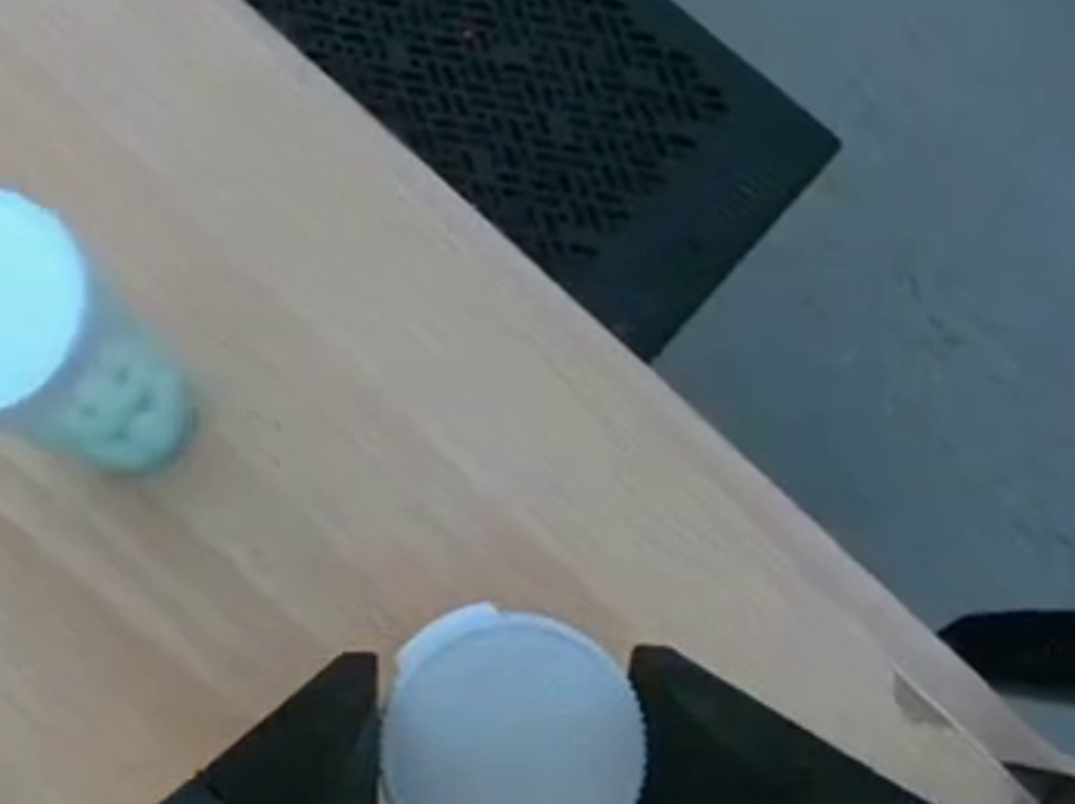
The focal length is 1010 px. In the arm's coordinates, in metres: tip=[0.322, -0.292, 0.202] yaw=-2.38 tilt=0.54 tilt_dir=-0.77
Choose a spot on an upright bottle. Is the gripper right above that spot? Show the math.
Upright bottle: at (517, 746)
Spot straight below the gripper: (503, 693)
Error right in the picture ≈ 0.001 m
Error up in the picture ≈ -0.005 m
Picture right, in the arm's axes = (cos(yaw), sin(yaw)) = (cos(-2.38), sin(-2.38)) = (-0.724, -0.690)
Picture up, in the arm's axes = (-sin(yaw), cos(yaw)) = (0.690, -0.724)
Move = error right × picture right + error up × picture up = 0.001 × (-0.724, -0.690) + (-0.005) × (0.690, -0.724) = (-0.004, 0.003) m
Goal = tip + move = (0.322, -0.292) + (-0.004, 0.003) = (0.318, -0.289) m
Length of the move = √((-0.004)² + 0.003²) = 0.005 m
Lined up (within 0.02 m)? 0.005 < 0.02, so yes
